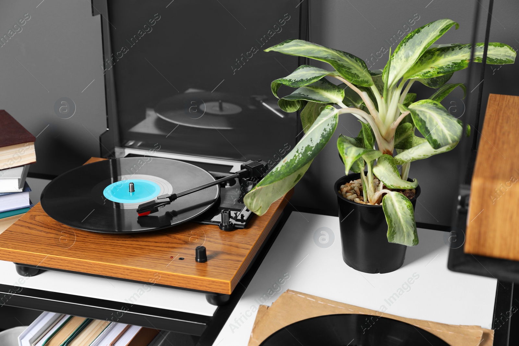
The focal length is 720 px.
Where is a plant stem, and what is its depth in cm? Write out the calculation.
Pixel: (365, 101)
Opposite edges: (339, 76), (385, 129)
Apparent span = √((385 − 339)² + (129 − 76)²) = 70 px
Real span ≈ 10.5 cm
Distance from the camera = focal length × real span ÷ apparent span = 720 × 10.5 ÷ 70 = 108.0 cm
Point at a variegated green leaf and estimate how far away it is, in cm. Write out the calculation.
Pixel: (330, 57)
Opposite edges: (271, 46), (372, 81)
Apparent span = √((372 − 271)² + (81 − 46)²) = 107 px
Real span ≈ 15.6 cm
Distance from the camera = focal length × real span ÷ apparent span = 720 × 15.6 ÷ 107 = 105.0 cm
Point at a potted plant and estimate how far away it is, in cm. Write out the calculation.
Pixel: (377, 135)
Opposite edges: (343, 257), (424, 25)
Apparent span = √((424 − 343)² + (257 − 25)²) = 246 px
Real span ≈ 36.4 cm
Distance from the camera = focal length × real span ÷ apparent span = 720 × 36.4 ÷ 246 = 106.5 cm
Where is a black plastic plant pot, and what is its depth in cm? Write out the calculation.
Pixel: (367, 234)
Opposite edges: (342, 177), (384, 272)
Apparent span = √((384 − 342)² + (272 − 177)²) = 104 px
Real span ≈ 16.3 cm
Distance from the camera = focal length × real span ÷ apparent span = 720 × 16.3 ÷ 104 = 112.8 cm
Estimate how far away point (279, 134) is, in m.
1.357
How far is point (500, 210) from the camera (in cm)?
67.3
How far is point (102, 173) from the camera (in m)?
1.290
